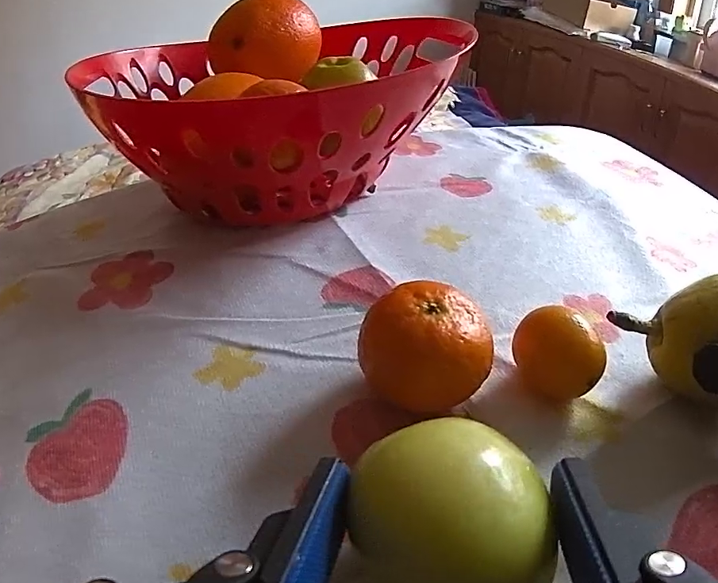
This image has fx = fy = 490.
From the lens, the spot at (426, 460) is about 9.7 centimetres away.
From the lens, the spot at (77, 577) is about 11.5 centimetres away.
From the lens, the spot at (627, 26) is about 141.9 centimetres away.
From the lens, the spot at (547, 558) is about 8.7 centimetres away.
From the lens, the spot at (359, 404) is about 17.0 centimetres away.
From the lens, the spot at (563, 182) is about 32.1 centimetres away.
